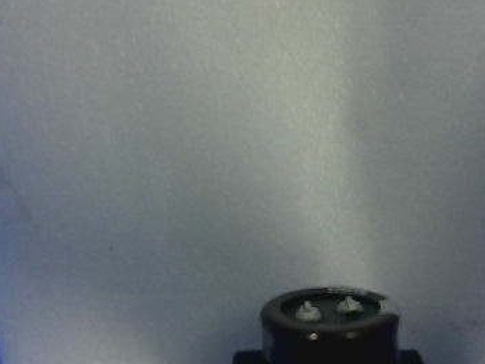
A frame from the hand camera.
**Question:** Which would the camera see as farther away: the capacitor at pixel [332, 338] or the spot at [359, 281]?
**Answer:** spot at [359, 281]

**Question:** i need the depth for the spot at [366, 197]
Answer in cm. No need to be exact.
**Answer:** 17

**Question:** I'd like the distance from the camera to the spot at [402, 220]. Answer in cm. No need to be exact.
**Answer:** 17

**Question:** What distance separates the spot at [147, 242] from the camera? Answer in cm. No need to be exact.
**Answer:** 17

